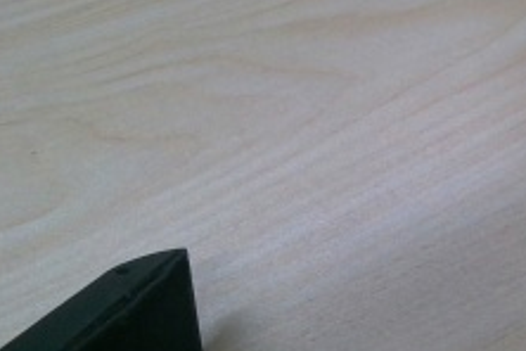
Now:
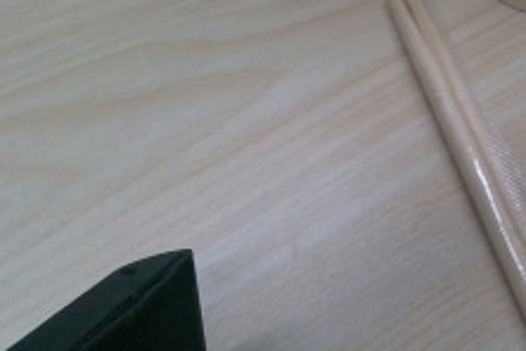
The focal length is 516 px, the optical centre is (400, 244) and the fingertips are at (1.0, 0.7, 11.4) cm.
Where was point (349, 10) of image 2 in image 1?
out of view
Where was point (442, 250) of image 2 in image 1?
out of view
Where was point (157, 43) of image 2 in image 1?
out of view
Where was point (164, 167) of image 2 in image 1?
[435, 79]
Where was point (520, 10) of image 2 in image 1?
out of view
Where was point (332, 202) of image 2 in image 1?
out of view
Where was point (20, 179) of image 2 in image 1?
[303, 79]
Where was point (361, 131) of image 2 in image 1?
out of view
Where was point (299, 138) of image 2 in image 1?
out of view
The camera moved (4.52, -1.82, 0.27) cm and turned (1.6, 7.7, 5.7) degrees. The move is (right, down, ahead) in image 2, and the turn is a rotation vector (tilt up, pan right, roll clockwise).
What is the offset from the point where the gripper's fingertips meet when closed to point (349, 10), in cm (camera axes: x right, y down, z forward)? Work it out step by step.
Same point in image 1: out of view, so can't triangulate
Depth by eye ≈ 15.5 cm
Right of the camera = (x - centre x) × depth / focal length = (349 - 400) × 15.5 / 516 = -1.5 cm
Down from the camera = (y - centre y) × depth / focal length = (10 - 244) × 15.5 / 516 = -7.0 cm
Offset = (right, down, depth) - fingertips = (-1.5, -7.0, 15.5) - (1.0, 0.7, 11.4) = (-2.5, -7.7, 4.1) cm
Between the fingers? no
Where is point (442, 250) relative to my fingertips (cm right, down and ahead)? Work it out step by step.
Same point in image 1: out of view, so can't triangulate
Depth by eye ≈ 12.1 cm
Right of the camera = (x - centre x) × depth / focal length = (442 - 400) × 12.1 / 516 = 1.0 cm
Down from the camera = (y - centre y) × depth / focal length = (250 - 244) × 12.1 / 516 = 0.1 cm
Offset = (right, down, depth) - fingertips = (1.0, 0.1, 12.1) - (1.0, 0.7, 11.4) = (0.0, -0.6, 0.7) cm
Between the fingers? maybe
